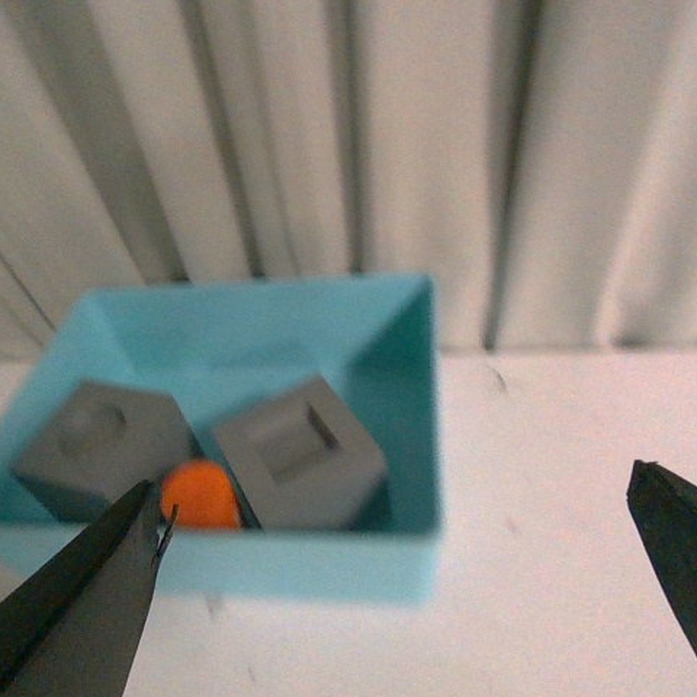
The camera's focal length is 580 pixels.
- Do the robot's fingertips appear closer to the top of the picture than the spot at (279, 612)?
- Yes.
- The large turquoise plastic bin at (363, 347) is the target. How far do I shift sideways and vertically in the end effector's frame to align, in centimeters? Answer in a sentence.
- In the gripper frame, pointing the fingers straight at the large turquoise plastic bin at (363, 347) calls for a shift of 2.5 cm right and 18.1 cm down.
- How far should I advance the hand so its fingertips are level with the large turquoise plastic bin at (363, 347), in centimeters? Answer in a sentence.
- The forward offset of the large turquoise plastic bin from the gripper's fingertips along the tool axis is 37.1 cm.
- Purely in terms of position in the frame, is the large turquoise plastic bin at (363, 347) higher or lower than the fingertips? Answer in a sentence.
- The large turquoise plastic bin at (363, 347) is higher in the frame.
